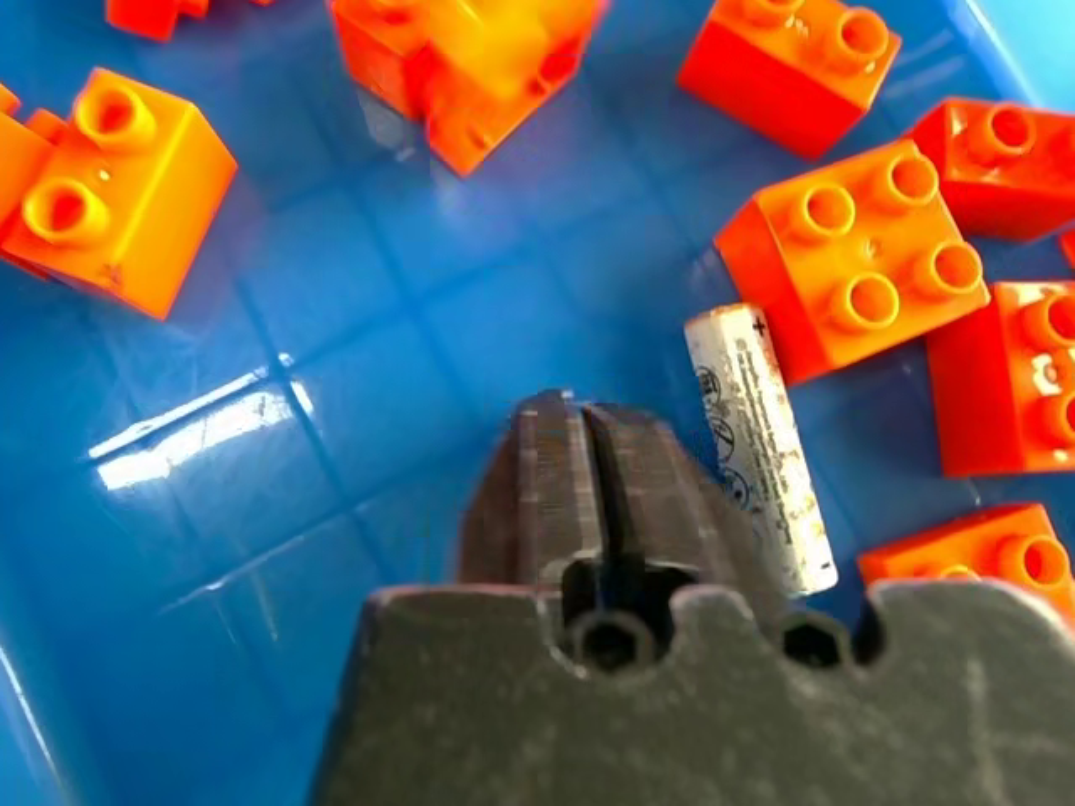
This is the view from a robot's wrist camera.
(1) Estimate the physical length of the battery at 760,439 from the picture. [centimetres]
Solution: 4.8 centimetres
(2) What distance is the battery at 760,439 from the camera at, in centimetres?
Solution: 10.8 centimetres
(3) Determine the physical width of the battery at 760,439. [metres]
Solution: 0.014 metres
